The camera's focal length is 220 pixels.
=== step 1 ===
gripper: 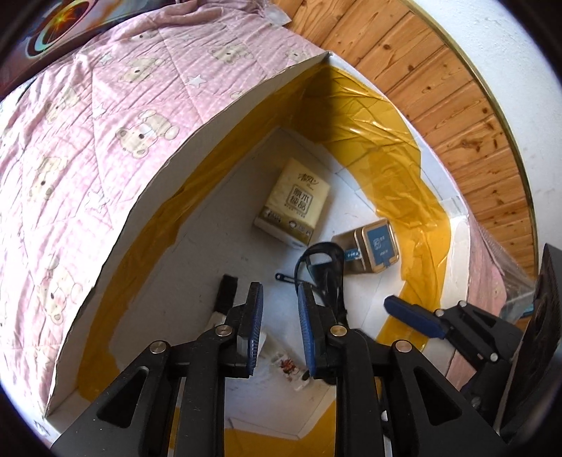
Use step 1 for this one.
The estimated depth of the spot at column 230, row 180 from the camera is 20.2 centimetres.
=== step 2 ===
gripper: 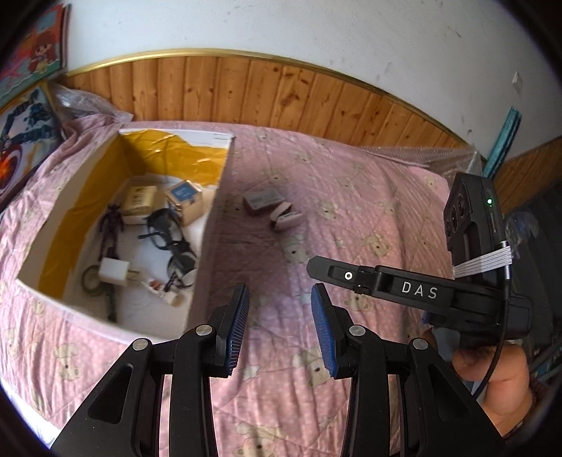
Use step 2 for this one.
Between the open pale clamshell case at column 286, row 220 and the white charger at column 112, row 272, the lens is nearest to the white charger.
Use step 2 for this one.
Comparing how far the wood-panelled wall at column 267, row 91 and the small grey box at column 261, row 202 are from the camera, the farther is the wood-panelled wall.
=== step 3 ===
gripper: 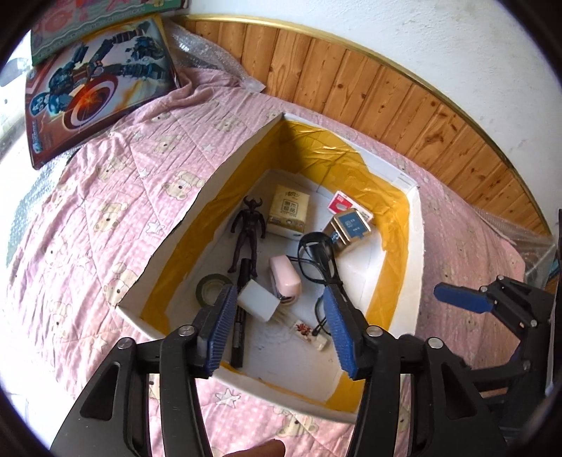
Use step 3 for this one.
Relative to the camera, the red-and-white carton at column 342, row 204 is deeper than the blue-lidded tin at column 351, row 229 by 4.5 centimetres.
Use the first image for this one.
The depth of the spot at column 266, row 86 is 10.6 centimetres.
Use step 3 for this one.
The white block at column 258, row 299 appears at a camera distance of 23.1 centimetres.
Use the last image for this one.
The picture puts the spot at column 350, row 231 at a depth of 28.3 centimetres.
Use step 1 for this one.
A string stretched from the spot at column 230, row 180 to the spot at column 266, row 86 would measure 10.9 centimetres.
